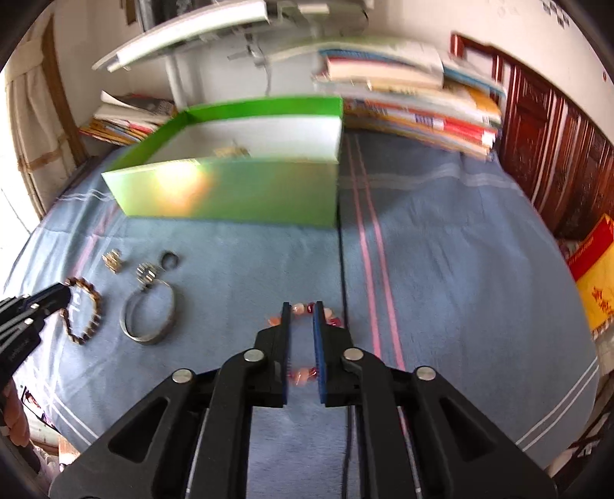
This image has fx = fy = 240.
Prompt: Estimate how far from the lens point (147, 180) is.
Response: 0.201 meters.

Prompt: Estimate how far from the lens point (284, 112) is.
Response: 0.319 meters.

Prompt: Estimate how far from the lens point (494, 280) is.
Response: 0.169 meters.

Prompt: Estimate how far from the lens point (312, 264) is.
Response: 0.197 meters.

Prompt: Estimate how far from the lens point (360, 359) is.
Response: 0.073 meters.

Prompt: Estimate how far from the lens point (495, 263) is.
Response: 0.180 meters.

